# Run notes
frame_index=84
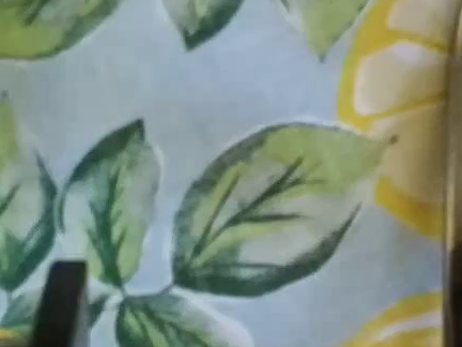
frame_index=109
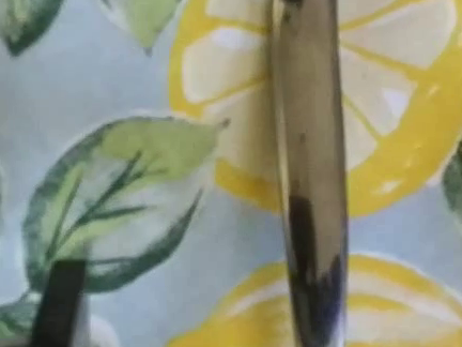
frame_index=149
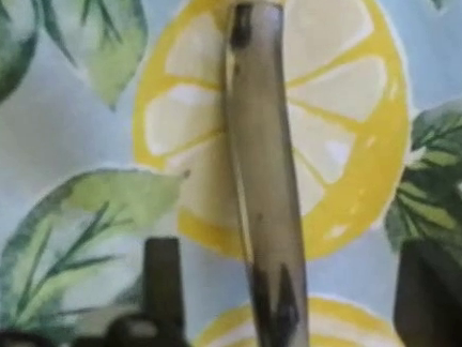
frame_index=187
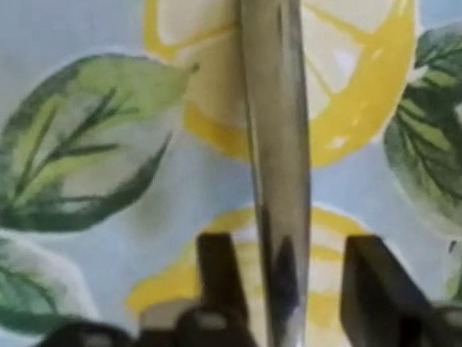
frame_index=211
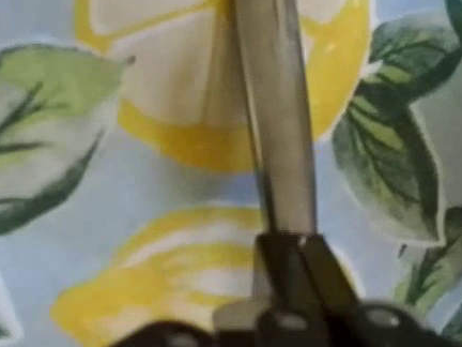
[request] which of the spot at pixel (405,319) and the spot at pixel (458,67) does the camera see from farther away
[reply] The spot at pixel (458,67)
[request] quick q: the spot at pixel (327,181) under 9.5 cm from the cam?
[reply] Nope
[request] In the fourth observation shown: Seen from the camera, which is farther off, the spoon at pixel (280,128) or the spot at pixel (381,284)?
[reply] The spoon at pixel (280,128)
